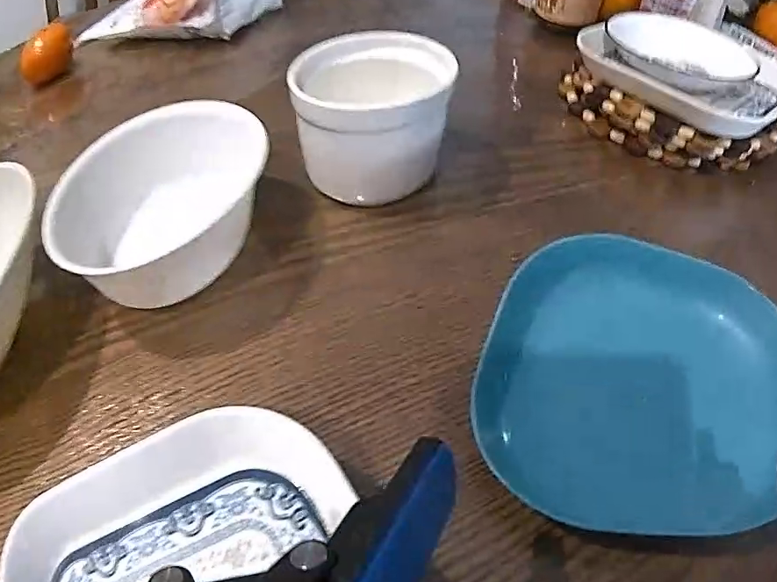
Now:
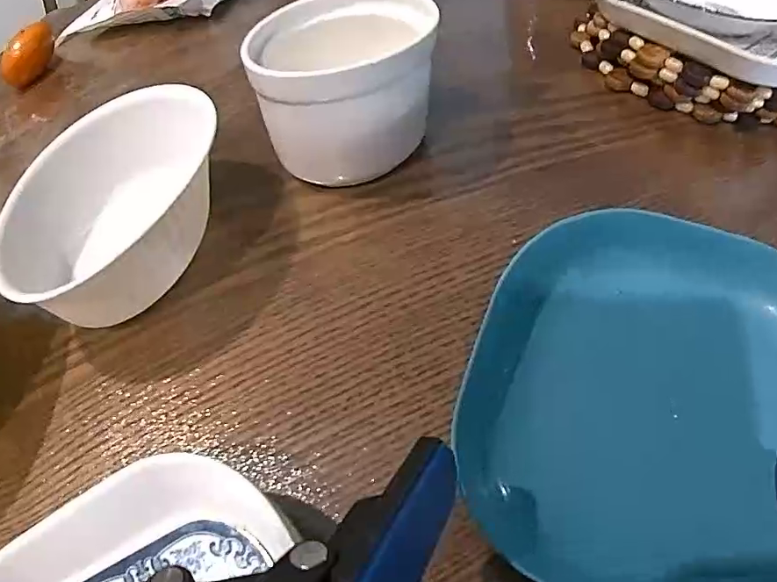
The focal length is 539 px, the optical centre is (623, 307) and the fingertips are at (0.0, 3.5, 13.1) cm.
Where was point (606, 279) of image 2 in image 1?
[596, 294]
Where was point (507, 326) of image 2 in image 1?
[512, 322]
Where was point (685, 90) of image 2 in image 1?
[656, 139]
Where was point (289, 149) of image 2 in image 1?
[319, 170]
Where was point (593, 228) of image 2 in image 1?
[584, 250]
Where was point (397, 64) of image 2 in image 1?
[422, 107]
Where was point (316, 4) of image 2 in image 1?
[349, 45]
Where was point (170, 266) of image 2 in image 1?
[218, 261]
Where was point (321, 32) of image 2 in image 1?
[354, 70]
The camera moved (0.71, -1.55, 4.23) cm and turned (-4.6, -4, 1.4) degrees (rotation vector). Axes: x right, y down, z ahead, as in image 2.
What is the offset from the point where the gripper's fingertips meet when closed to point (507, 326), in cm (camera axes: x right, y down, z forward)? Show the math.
Same point in image 1: (512, 322)
Lens distortion: small
Corrected for the turn = (512, 322) rotated by (4.6, 4, -1.4) degrees = (551, 281)
Parallax in y = 281 - 326 = -45 px
Pixels from centre = 281 - 307 = -26 px
Depth = (focal length * move down - pixels from centre * move ahead) / parallax = (539 * (-1.55) - (-26) * 4.23) / (-45) = (-835.45 - (-109.98)) / (-45) = -725.47 / (-45) = 16.1 cm
Right of the camera = (x - centre x) * depth / focal length = (507 - 623) * 16.1 / 539 = -3.5 cm
Down from the camera = (y - centre y) * depth / focal length = (326 - 307) * 16.1 / 539 = 0.6 cm
Offset = (right, down, depth) - fingertips = (-3.5, 0.6, 16.1) - (0.0, 3.5, 13.1) = (-3.5, -2.9, 3.0) cm
Would closing now pinch that exact spot? no
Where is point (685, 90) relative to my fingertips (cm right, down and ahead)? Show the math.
Same point in image 1: (656, 139)
Lens distortion: small
Corrected for the turn = (656, 139) rotated by (4.6, 4, -1.4) degrees = (691, 88)
Parallax in x = 691 - 685 = 6 px, too small to triangulate
Depth ≈ 27.0 cm
Right of the camera ≈ 3.3 cm
Down from the camera ≈ -11.5 cm
Offset = (right, down, depth) - fingertips = (3.3, -11.5, 27.0) - (0.0, 3.5, 13.1) = (3.3, -15.0, 13.9) cm
Would closing now pinch that exact spot? no
